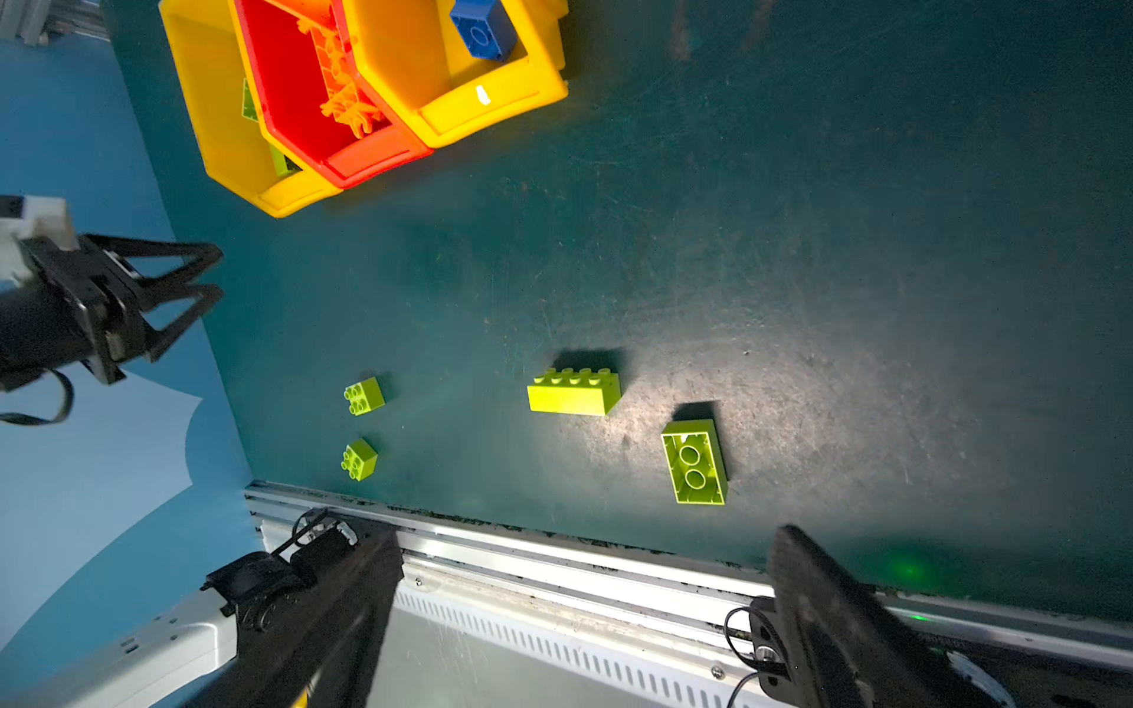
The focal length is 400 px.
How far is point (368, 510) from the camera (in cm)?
51.2
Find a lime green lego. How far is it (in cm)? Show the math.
Location: (690, 436)
Opposite edges: (686, 421), (704, 503)
Size in the image = sqrt((704 - 686)^2 + (503 - 421)^2) = 84 px
Physical size: about 5.2 cm
Distance = focal length * physical size / size in the image = 400 * 5.2 / 84 = 24.8 cm
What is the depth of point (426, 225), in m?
0.36
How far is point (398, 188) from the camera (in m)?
0.37
